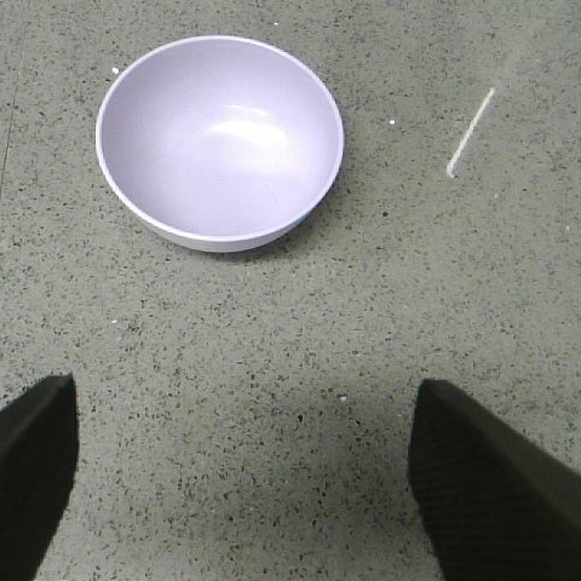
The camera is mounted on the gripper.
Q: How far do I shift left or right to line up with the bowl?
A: 1.5 cm to the left
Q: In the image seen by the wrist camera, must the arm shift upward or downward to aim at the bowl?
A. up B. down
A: A
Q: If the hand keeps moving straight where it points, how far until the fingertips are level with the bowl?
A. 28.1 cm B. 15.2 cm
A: A
